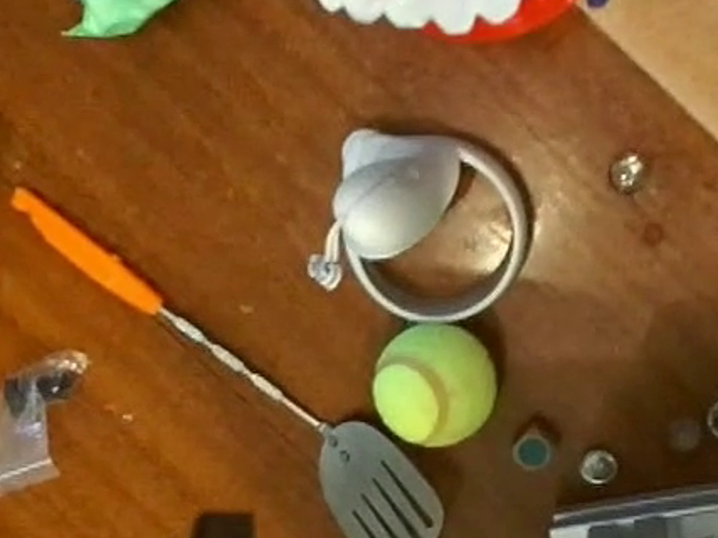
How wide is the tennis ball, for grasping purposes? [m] 0.061 m.
